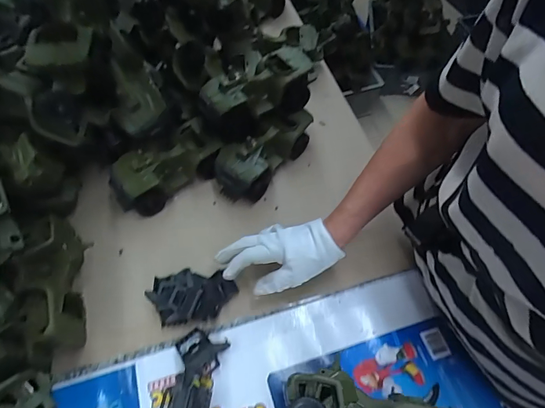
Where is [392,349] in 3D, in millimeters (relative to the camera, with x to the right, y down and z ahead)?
(154, 187, 469)

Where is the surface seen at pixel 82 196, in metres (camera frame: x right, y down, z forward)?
(-0.303, -0.012, 0.579)

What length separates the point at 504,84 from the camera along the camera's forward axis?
0.240 meters

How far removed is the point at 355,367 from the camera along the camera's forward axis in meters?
0.459

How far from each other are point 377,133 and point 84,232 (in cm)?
136.6

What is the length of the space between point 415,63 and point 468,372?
1369 millimetres

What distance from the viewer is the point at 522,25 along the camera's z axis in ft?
0.745

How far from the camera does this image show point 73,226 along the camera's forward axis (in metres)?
0.559

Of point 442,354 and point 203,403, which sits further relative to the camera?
point 442,354

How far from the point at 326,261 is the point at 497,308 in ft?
0.608

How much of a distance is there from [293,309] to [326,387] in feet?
0.402

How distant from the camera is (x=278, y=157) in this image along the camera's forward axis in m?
0.599

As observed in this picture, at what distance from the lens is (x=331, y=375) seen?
41.3 cm

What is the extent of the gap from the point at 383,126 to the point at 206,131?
126.7cm

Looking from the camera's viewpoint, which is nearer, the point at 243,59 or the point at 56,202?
the point at 56,202

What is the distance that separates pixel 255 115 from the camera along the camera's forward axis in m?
0.557

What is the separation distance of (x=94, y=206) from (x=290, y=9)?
0.611 metres

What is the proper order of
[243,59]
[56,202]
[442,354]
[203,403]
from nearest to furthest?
[203,403]
[442,354]
[56,202]
[243,59]

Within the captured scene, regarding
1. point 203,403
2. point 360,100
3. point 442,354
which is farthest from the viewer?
point 360,100

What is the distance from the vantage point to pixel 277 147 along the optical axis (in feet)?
1.898

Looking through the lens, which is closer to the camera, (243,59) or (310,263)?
(310,263)

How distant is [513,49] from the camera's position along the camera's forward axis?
235 mm

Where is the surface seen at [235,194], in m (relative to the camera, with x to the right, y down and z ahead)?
(-0.058, -0.015, 0.561)
